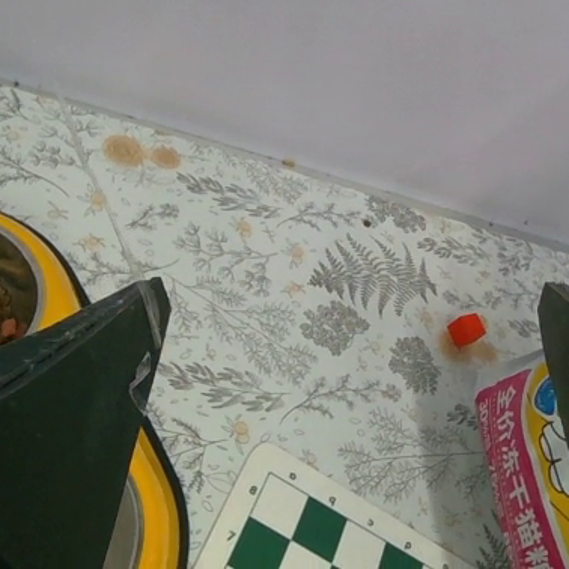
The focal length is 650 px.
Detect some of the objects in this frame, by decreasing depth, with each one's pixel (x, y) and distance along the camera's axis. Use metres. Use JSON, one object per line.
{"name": "small red cube", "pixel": [465, 330], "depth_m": 0.675}
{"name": "green white checkered board", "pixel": [280, 512], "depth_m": 0.494}

